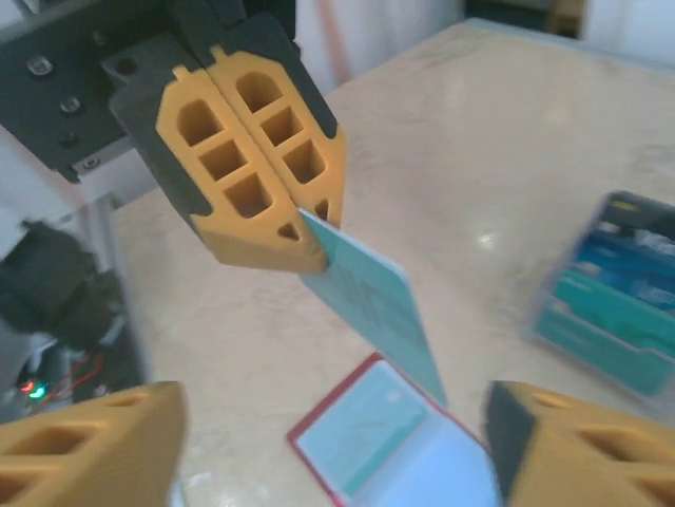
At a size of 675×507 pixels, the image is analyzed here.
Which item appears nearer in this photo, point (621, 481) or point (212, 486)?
point (621, 481)

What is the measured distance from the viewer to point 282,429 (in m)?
0.34

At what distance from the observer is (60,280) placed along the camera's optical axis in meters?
0.39

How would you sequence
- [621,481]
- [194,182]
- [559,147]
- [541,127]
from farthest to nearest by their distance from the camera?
[541,127]
[559,147]
[194,182]
[621,481]

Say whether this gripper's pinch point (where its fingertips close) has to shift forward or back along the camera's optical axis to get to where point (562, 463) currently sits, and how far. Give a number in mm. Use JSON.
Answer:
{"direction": "back", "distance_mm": 29}

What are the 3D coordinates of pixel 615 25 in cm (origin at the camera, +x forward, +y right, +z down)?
(64.7, 44.0, -35.3)

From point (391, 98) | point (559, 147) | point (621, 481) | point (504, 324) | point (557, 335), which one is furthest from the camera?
point (391, 98)

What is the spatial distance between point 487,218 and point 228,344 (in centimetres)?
30.0

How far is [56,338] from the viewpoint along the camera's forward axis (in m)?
0.42

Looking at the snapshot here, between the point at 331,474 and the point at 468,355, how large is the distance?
0.14 m

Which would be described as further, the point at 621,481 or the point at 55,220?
the point at 55,220

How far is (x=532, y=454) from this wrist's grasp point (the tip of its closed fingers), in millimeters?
40

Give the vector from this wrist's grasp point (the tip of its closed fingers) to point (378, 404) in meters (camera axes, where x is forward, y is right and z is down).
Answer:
(0.237, 0.034, 0.088)

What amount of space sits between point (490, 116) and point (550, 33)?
32.5cm

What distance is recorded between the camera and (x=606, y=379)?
0.993 ft

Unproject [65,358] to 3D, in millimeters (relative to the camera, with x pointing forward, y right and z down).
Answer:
(457, -299, 119)

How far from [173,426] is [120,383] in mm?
379

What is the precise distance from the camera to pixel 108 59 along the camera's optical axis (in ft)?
0.36

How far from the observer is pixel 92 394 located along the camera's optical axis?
0.41m

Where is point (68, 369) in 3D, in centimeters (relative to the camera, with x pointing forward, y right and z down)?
(44.6, -28.9, 12.8)

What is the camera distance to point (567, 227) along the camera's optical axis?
404 millimetres

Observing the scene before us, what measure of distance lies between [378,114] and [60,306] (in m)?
0.49

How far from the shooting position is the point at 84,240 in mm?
619

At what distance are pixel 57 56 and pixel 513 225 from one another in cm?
40.7

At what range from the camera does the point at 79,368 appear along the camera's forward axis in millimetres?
439

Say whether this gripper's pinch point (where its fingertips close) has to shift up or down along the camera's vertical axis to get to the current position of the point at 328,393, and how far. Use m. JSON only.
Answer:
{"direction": "down", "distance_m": 0.088}
